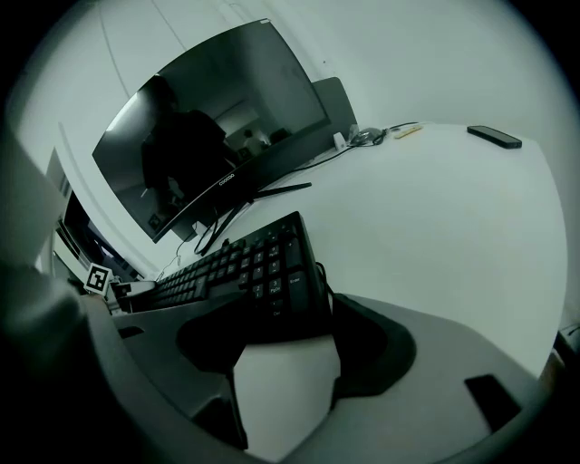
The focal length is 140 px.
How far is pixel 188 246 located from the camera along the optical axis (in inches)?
18.63

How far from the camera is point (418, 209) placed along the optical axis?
5.06 inches

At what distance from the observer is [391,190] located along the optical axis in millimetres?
174

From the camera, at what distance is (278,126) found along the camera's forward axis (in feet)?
0.943

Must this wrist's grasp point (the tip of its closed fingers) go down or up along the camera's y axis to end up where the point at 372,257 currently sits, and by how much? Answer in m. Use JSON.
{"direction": "up", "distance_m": 0.023}

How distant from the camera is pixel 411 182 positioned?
0.533 ft

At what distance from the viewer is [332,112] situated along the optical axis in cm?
38.5

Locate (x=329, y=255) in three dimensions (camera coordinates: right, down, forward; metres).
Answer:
(0.045, 0.031, 0.154)

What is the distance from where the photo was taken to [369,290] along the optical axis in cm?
10.6

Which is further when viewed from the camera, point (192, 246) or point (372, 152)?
point (192, 246)

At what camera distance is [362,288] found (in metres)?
0.110

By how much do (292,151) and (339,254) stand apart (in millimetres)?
394

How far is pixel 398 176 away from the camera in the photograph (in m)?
0.188

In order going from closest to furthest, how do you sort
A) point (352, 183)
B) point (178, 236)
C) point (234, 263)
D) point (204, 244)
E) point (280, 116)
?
point (234, 263) < point (352, 183) < point (280, 116) < point (204, 244) < point (178, 236)

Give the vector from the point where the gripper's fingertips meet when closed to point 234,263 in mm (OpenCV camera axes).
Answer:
(-50, -17, 26)

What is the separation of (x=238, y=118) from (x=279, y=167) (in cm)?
20.3

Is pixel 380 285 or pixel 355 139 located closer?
pixel 380 285

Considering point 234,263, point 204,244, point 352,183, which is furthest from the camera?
point 204,244

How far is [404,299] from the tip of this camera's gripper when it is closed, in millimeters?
101

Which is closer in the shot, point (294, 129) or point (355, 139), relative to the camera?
point (294, 129)

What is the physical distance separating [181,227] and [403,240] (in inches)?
23.32

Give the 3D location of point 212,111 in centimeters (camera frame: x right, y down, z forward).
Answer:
(-17.8, -26.5, 23.3)

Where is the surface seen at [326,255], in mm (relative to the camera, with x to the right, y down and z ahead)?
(42, 32, 156)

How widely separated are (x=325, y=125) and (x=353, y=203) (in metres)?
0.258

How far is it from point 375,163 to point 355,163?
5.1 cm

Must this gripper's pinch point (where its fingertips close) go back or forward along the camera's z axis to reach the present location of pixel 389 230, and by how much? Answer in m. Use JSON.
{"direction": "forward", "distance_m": 0.029}

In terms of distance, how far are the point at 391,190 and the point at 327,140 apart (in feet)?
1.196
